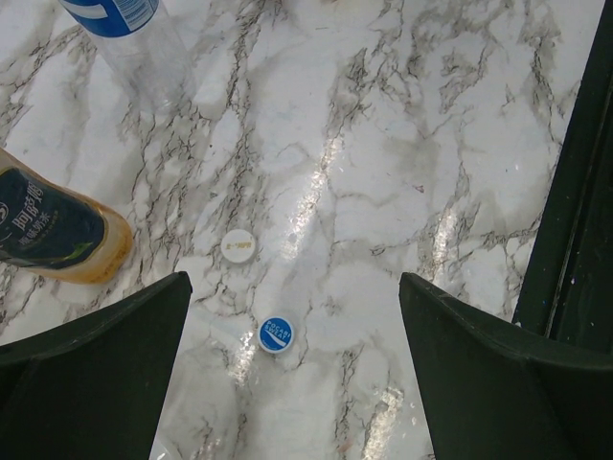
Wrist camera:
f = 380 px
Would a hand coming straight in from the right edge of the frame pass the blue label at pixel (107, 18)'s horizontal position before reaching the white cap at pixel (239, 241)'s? no
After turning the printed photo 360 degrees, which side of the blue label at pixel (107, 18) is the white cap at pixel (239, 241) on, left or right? right
